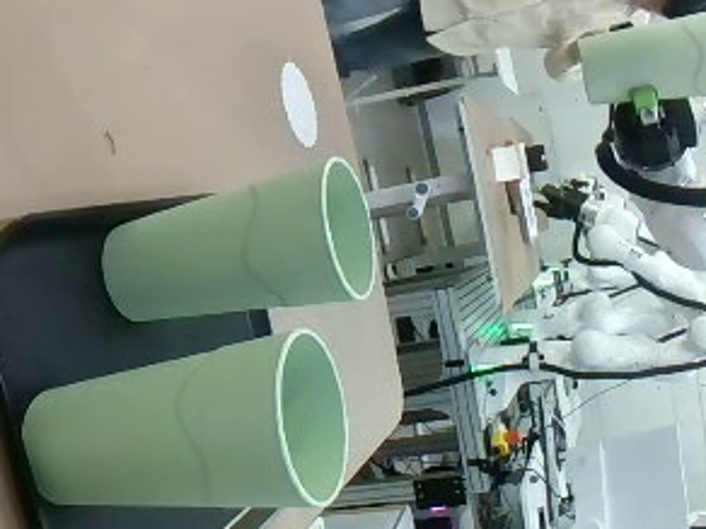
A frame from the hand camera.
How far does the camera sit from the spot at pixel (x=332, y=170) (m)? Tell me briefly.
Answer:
The distance from the camera to the spot at pixel (x=332, y=170) is 0.532 m.
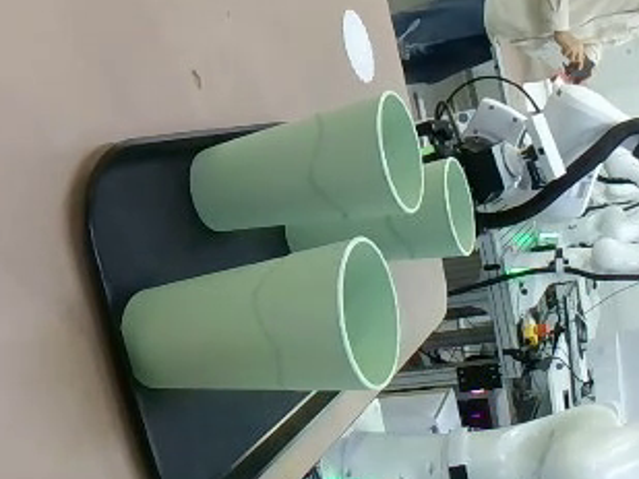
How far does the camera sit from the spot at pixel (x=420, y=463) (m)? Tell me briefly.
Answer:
The distance from the camera to the spot at pixel (x=420, y=463) is 1.004 m.
